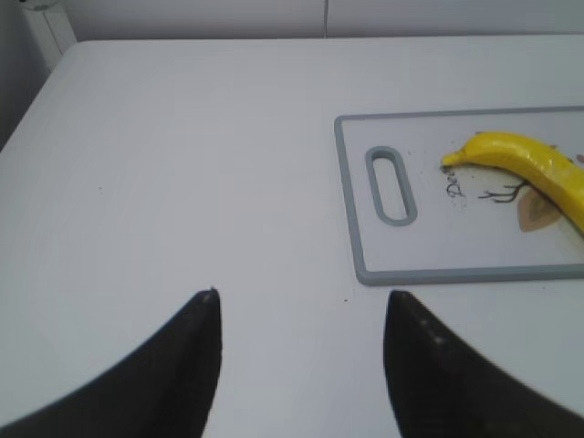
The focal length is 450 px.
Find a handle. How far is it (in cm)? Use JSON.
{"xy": [386, 152], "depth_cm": 49.5}
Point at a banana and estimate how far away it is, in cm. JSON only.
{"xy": [517, 154], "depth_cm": 44.8}
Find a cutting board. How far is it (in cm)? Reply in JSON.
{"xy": [429, 224], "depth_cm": 42.8}
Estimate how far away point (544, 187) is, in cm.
44.0
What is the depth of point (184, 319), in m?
0.099
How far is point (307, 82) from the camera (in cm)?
59.3
